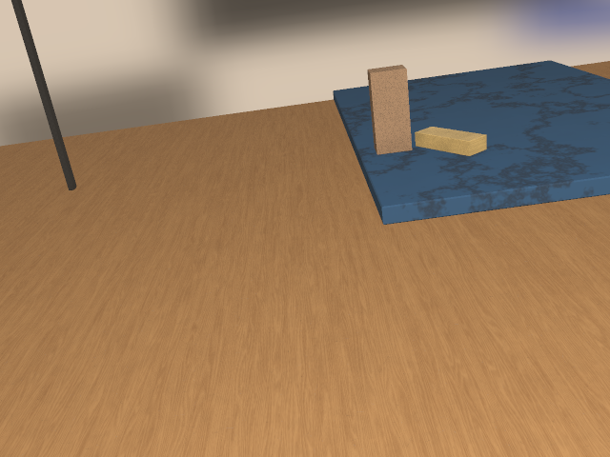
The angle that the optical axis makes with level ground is 23°.
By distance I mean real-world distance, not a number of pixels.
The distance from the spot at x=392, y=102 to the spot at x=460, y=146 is 14.9 centimeters.
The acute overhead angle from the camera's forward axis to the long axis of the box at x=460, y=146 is 33°.
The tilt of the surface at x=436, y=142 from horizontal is 90°.
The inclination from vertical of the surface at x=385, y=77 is 0°.
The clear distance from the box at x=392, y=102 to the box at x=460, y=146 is 1.1 centimeters.
